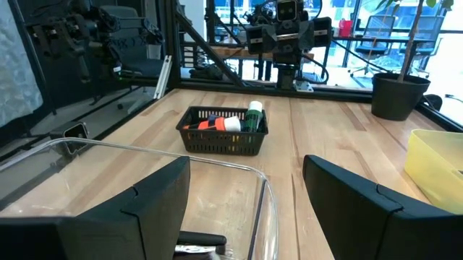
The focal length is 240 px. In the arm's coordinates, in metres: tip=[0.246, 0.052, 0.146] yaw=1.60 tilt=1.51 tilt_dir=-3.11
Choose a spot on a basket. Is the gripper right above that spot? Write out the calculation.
Basket: at (203, 141)
Where the gripper would land: below the image
Offset right in the image ≈ -0.059 m
Offset up in the image ≈ 0.272 m
Image right, in the arm's axes = (cos(yaw), sin(yaw)) = (cos(1.60), sin(1.60)) = (-0.029, 1.000)
Image up, in the arm's axes = (-sin(yaw), cos(yaw)) = (-1.000, -0.029)
Move = offset right × image right + offset up × image up = -0.059 × (-0.029, 1.000) + 0.272 × (-1.000, -0.029) = (-0.270, -0.067) m
Target = tip + move = (0.246, 0.052) + (-0.270, -0.067) = (-0.024, -0.015) m
Length of the move = √((-0.270)² + (-0.067)²) = 0.278 m
Lined up (within 0.02 m)? 0.278 ≥ 0.02, so no
